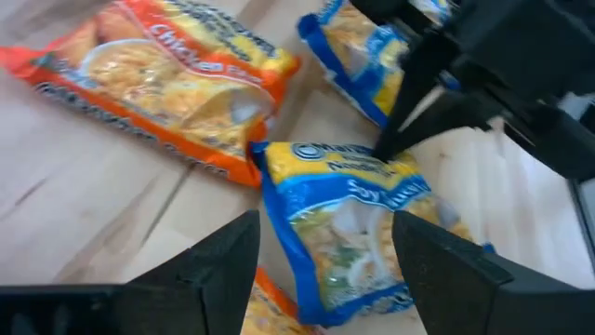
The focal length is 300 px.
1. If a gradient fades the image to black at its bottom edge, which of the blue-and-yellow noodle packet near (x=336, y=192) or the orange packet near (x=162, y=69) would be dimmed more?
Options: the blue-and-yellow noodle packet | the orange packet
the blue-and-yellow noodle packet
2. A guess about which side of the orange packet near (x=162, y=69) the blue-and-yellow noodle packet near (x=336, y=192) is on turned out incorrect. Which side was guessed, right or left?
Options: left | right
left
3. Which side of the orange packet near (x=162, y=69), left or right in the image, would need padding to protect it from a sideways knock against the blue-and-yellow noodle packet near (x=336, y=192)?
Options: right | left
right
